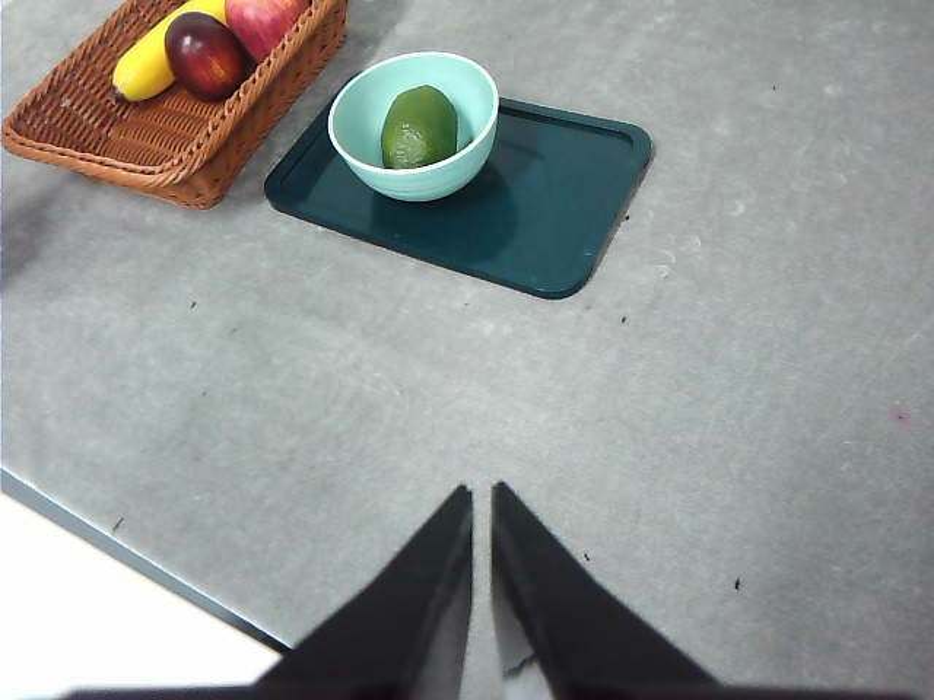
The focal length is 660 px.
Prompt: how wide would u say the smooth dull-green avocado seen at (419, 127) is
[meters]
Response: 0.051 m

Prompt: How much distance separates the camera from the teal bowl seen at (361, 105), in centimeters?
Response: 47.4 cm

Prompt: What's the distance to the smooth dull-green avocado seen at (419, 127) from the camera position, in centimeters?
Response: 45.4 cm

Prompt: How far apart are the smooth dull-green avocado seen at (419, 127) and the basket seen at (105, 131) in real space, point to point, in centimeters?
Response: 30.1 cm

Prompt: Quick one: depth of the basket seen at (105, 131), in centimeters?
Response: 56.4 cm

